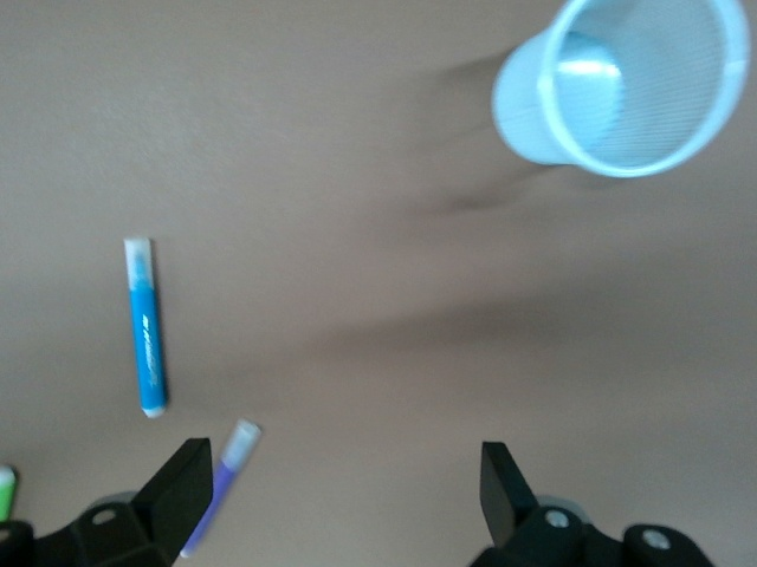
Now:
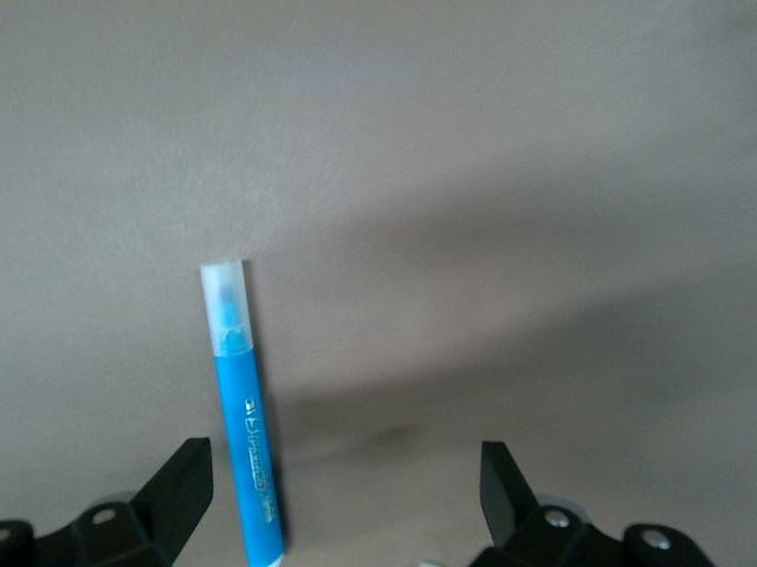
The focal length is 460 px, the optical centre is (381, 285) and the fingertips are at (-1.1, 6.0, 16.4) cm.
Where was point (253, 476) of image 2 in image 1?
[147, 359]
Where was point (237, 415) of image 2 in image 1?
[140, 324]
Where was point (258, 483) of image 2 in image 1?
[150, 363]
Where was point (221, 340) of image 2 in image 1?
[134, 282]
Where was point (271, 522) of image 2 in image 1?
[156, 385]
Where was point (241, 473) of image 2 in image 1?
[141, 355]
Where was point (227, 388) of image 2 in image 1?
[136, 309]
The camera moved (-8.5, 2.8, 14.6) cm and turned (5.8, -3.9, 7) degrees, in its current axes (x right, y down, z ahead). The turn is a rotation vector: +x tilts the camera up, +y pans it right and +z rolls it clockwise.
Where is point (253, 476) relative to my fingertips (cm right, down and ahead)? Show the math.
Same point in image 1: (147, 359)
Lens distortion: small
With the camera's turn undone = (147, 359) rotated by (-5.8, 3.9, -7) degrees = (193, 431)
Shift in x = 193 − 253 = -60 px
Pixels from centre = 193 − 381 = -188 px
Depth = (focal length × move right − pixels from centre × move ahead) ÷ shift = (460 × (-8.5) − (-188) × 14.6) ÷ (-60) = (-3910 − (-2744.8)) ÷ (-60) = -1165.2 ÷ (-60) = 19.4 cm
Right of the camera = (x − centre x) × depth ÷ focal length = (253 − 381) × 19.4 ÷ 460 = -5.4 cm
Down from the camera = (y − centre y) × depth ÷ focal length = (476 − 285) × 19.4 ÷ 460 = 8.1 cm
From the fingertips = (right, down, depth) − fingertips = (-5.4, 8.1, 19.4) − (-1.1, 6.0, 16.4) = (-4.3, 2.1, 3.0) cm
Is that point where the fingertips would close? no
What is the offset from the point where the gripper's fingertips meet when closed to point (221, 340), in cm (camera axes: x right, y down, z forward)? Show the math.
Same point in image 1: (134, 282)
Lens distortion: too large to triangulate
Depth ≈ 17.9 cm
Right of the camera = (x − centre x) × depth ÷ focal length = (221 − 381) × 17.9 ÷ 460 = -6.2 cm
Down from the camera = (y − centre y) × depth ÷ focal length = (340 − 285) × 17.9 ÷ 460 = 2.1 cm
From the fingertips = (right, down, depth) − fingertips = (-6.2, 2.1, 17.9) − (-1.1, 6.0, 16.4) = (-5.1, -3.9, 1.5) cm
Is that point where the fingertips would close? no
